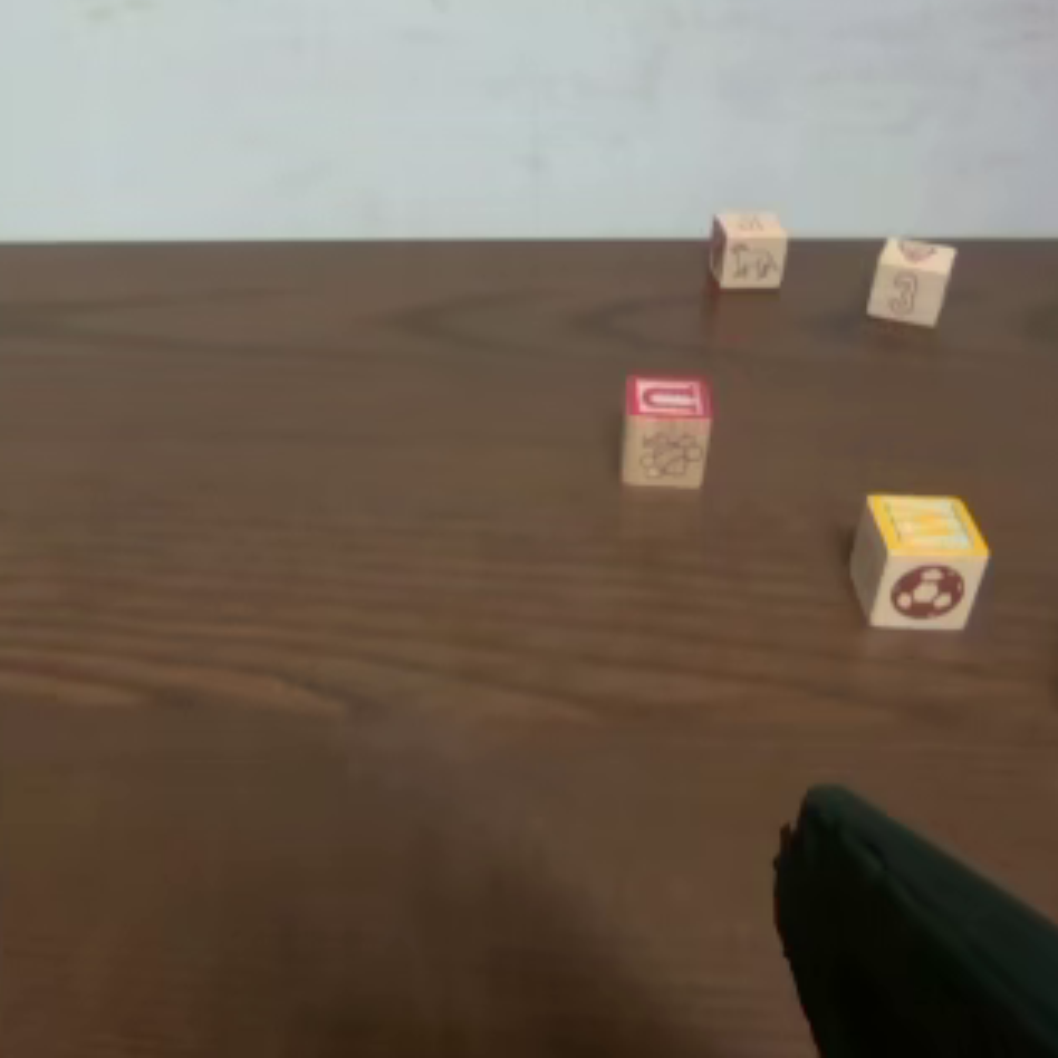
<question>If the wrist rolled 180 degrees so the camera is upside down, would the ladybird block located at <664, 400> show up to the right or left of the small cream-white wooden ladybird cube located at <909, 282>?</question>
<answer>Right</answer>
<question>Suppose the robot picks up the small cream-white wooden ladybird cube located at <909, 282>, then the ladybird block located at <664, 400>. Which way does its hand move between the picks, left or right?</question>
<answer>Left</answer>
